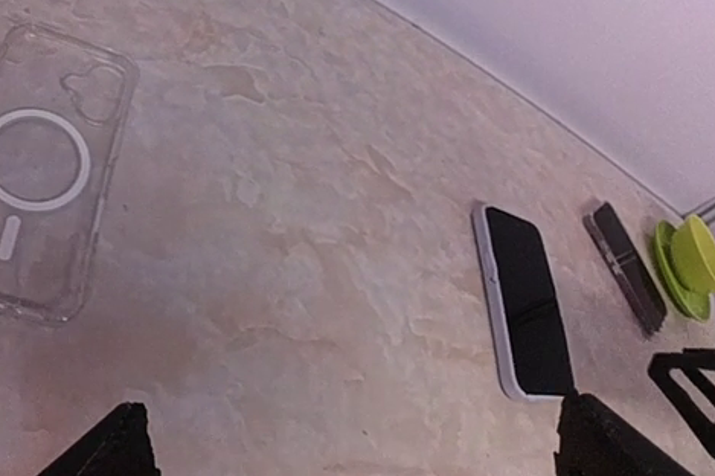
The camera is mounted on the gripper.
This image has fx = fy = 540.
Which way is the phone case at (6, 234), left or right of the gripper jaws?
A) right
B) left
B)
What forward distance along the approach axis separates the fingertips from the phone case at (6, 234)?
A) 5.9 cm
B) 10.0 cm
B)
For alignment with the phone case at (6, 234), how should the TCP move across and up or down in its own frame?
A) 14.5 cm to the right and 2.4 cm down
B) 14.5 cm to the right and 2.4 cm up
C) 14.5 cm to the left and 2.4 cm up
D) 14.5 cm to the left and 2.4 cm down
D)
